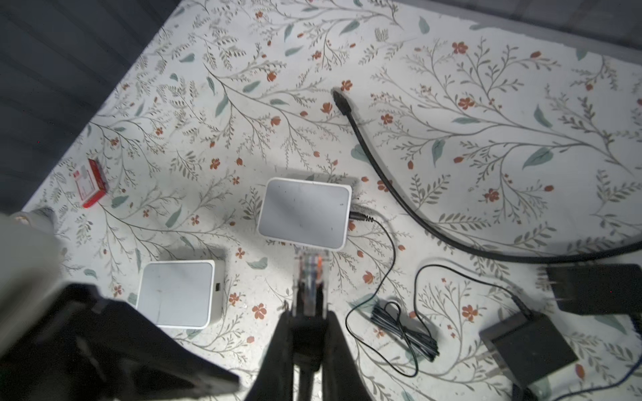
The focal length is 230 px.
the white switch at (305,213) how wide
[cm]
7.0 cm
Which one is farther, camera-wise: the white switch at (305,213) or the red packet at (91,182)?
The red packet
